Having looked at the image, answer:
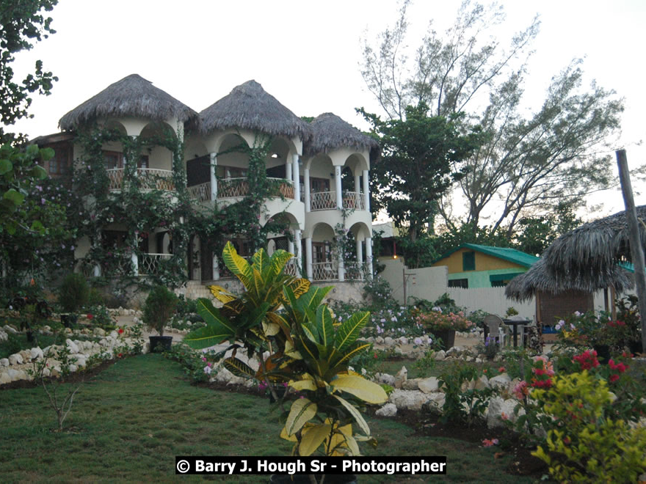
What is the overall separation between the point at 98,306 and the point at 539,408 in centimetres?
1231

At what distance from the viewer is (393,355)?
10777 mm

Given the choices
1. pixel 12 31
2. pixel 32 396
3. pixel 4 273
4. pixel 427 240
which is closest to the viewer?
pixel 32 396

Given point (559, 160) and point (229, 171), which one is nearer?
point (229, 171)

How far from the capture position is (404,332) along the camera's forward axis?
14.3 metres

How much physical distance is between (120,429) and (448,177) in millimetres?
22859

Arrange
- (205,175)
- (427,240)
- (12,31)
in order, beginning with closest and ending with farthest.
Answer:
1. (12,31)
2. (205,175)
3. (427,240)

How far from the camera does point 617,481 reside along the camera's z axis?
283cm

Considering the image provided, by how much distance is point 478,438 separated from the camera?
524 centimetres

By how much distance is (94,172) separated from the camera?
1787cm

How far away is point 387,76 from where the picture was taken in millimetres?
30283

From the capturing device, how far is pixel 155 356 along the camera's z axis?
10234mm

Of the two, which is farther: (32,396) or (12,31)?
(12,31)

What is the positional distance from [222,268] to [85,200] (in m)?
4.66

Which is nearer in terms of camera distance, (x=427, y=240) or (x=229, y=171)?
(x=229, y=171)

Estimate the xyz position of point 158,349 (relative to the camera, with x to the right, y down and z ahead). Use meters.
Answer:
(-2.78, 1.82, 10.53)

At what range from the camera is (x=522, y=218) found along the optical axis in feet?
104

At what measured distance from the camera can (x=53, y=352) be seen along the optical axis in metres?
8.17

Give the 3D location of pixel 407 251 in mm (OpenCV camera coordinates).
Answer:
(3457, 377, 25819)

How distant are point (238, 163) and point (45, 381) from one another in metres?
14.8

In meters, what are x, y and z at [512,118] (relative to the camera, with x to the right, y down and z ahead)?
(9.13, -5.95, 30.26)

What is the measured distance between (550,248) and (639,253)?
3102 mm

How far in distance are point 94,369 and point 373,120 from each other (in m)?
19.9
